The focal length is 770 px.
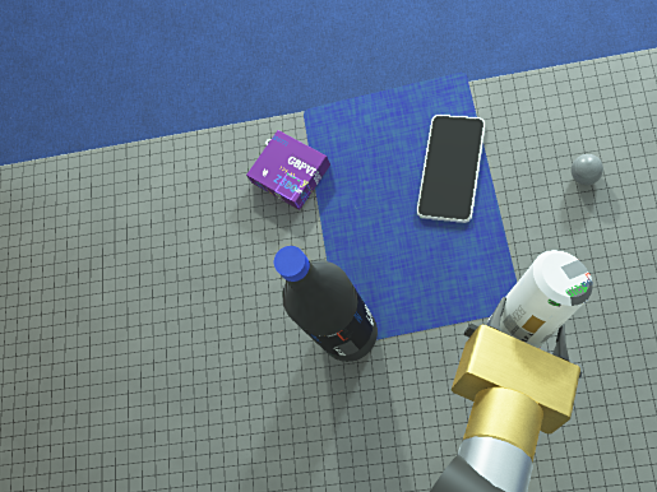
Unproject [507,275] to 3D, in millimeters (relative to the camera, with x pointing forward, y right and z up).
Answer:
(979, 228, -38)

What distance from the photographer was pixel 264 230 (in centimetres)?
107.2

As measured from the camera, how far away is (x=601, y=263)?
0.96 m

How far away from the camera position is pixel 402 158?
1.06m

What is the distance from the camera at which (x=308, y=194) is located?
1.07m

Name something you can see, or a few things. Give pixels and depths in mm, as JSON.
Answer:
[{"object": "phone", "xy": [450, 168], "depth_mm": 1035}, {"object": "bottle", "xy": [325, 305], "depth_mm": 791}, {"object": "jar", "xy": [545, 297], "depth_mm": 713}, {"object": "ball", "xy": [587, 170], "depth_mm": 965}]

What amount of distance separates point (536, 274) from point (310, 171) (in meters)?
0.42

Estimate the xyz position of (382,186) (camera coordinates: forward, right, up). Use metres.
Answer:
(1.056, 0.074, 0.081)

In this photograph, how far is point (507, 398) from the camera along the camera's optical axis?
0.69m

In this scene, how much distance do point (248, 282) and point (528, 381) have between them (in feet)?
1.51

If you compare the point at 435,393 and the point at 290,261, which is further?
the point at 435,393

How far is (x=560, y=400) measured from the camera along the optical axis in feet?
2.30

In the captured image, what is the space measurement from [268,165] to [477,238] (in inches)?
11.89

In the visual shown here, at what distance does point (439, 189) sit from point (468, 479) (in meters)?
0.48

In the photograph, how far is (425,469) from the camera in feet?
3.03

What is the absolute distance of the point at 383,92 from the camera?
3.622 feet
